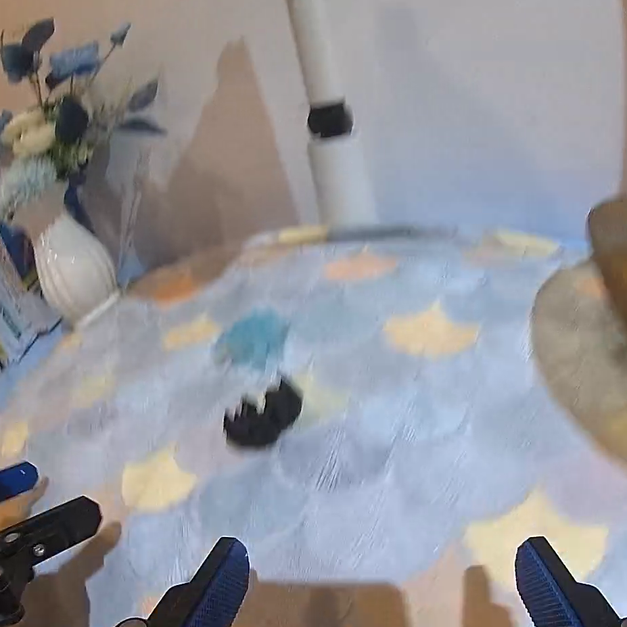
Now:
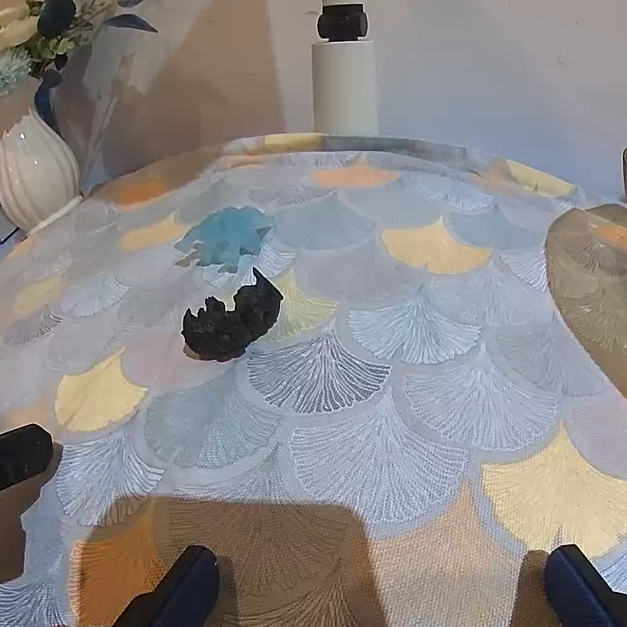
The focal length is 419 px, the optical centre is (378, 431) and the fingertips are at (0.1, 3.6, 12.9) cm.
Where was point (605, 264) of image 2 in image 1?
[587, 321]
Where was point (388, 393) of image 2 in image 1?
[391, 470]
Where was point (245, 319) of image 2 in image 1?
[274, 415]
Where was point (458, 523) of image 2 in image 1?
[445, 572]
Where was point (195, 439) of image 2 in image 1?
[239, 515]
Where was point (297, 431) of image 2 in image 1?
[319, 506]
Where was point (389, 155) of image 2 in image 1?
[389, 242]
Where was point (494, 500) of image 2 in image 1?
[476, 551]
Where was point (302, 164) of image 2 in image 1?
[313, 258]
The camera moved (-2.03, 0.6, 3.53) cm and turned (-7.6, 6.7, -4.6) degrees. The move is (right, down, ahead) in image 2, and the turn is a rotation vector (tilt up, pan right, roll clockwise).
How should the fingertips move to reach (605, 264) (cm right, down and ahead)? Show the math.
In image 1: (587, 321)
Lens distortion: too large to triangulate
Depth ≈ 20.4 cm
Right of the camera ≈ 13.2 cm
Down from the camera ≈ -9.8 cm
From the fingertips = (right, down, depth) - fingertips = (13.2, -9.8, 20.4) - (0.1, 3.6, 12.9) = (13.1, -13.4, 7.5) cm
Would closing now pinch that exact spot? no
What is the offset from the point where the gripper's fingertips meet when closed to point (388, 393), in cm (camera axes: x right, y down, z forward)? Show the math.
In image 1: (391, 470)
Lens distortion: small
Corrected for the turn = (391, 470) rotated by (7.6, -6.7, 4.6) degrees = (341, 413)
Shift in x = 341 - 388 = -47 px
Pixels from centre = 341 - 378 = -37 px
Depth = (focal length · move right - pixels from centre · move ahead) / shift = (419 · (-2.03) - (-37) · 3.53) / (-47) = (-850.57 - (-130.61)) / (-47) = -719.96 / (-47) = 15.3 cm
Right of the camera = (x - centre x) · depth / focal length = (388 - 378) · 15.3 / 419 = 0.4 cm
Down from the camera = (y - centre y) · depth / focal length = (393 - 431) · 15.3 / 419 = -1.4 cm
From the fingertips = (right, down, depth) - fingertips = (0.4, -1.4, 15.3) - (0.1, 3.6, 12.9) = (0.3, -5.0, 2.4) cm
Would closing now pinch that exact spot? no
